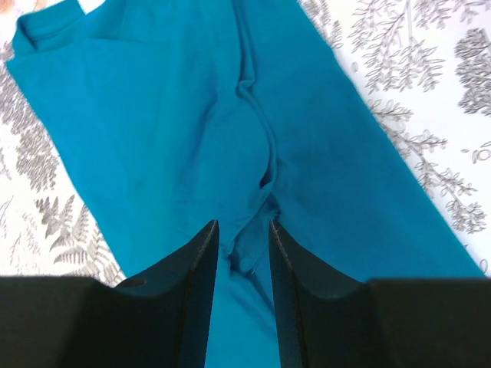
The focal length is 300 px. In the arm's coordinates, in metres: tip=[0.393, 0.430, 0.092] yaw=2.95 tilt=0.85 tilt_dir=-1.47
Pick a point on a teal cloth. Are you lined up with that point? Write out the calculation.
Teal cloth: pixel (189, 113)
Going straight down, the gripper lands at: (271, 210)
Offset right in the picture ~ -0.063 m
Offset up in the picture ~ 0.068 m
Picture right, in the arm's axes = (cos(yaw), sin(yaw)) = (cos(2.95), sin(2.95)) = (-0.982, 0.190)
Picture up, in the arm's axes = (-sin(yaw), cos(yaw)) = (-0.190, -0.982)
Move = offset right * picture right + offset up * picture up = -0.063 * (-0.982, 0.190) + 0.068 * (-0.190, -0.982) = (0.049, -0.079) m
Goal = tip + move = (0.393, 0.430) + (0.049, -0.079) = (0.442, 0.351) m
Length of the move = sqrt(0.049**2 + (-0.079)**2) = 0.093 m
Lined up (within 0.02 m)? 0.093 >= 0.02, so no
